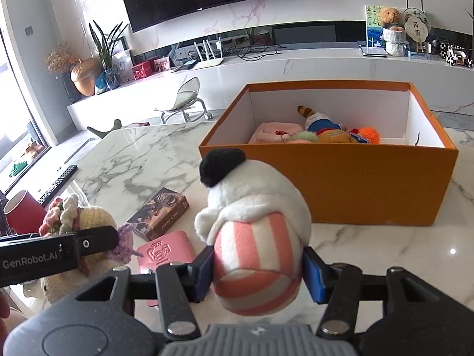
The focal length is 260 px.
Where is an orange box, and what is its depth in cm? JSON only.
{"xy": [396, 180], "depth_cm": 25.8}
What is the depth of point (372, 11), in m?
1.196
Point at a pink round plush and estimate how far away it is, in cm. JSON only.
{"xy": [257, 261], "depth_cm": 11.1}
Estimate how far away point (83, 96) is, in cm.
201.8
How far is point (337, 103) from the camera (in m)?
0.421
